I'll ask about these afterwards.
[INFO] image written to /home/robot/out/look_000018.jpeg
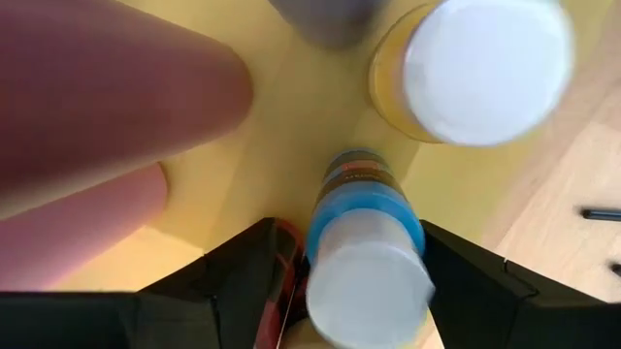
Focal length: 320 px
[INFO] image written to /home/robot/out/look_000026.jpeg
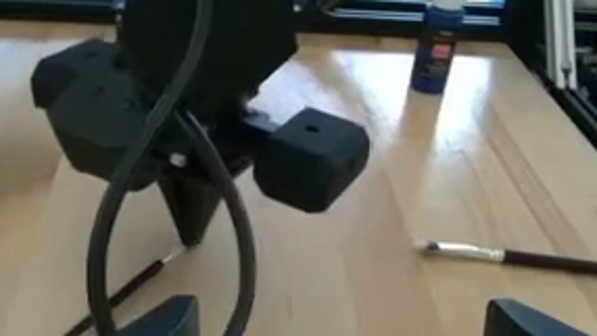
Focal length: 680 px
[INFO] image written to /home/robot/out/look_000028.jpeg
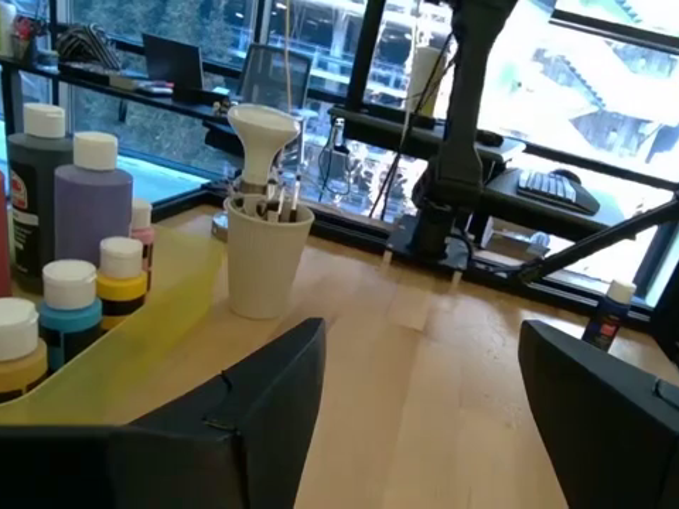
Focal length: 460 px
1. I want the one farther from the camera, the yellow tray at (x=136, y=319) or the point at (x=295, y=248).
point at (x=295, y=248)
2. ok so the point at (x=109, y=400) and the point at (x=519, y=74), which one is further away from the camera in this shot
point at (x=519, y=74)
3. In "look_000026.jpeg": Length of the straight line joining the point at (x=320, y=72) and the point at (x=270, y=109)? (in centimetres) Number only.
9.5
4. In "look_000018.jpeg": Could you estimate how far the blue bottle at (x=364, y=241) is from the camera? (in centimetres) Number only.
6.3
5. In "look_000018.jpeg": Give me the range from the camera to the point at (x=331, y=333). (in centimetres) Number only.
6.7
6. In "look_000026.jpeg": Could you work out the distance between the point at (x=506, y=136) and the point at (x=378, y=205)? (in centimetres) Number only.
16.2
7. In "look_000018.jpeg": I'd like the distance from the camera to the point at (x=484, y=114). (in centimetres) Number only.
5.2
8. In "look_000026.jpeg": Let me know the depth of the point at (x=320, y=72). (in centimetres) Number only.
63.6
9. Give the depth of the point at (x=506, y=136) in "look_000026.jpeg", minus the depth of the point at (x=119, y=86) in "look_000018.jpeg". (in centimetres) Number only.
49.7
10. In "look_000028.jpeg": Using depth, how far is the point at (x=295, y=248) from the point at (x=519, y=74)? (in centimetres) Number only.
305.0
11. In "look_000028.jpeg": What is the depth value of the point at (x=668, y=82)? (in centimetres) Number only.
270.2
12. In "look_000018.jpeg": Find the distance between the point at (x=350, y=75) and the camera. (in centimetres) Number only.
14.8
